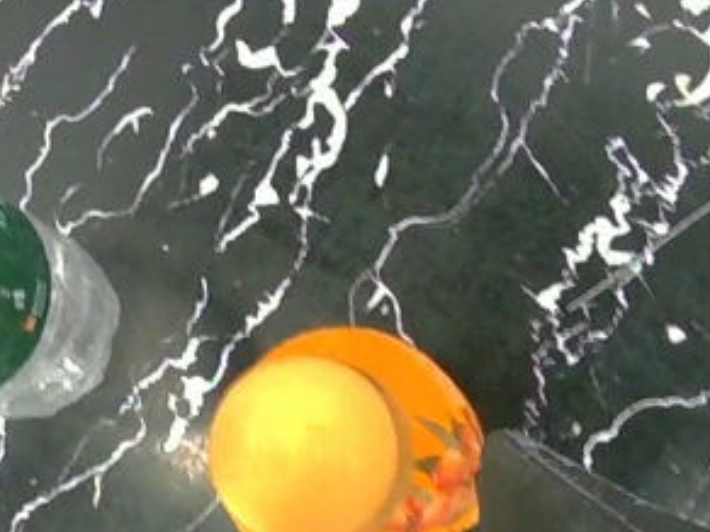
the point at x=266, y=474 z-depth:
18.4 cm
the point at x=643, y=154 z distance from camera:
30.8 cm
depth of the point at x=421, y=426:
20.6 cm
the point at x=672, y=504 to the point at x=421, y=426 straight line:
11.5 cm
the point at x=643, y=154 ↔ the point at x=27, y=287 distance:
18.8 cm
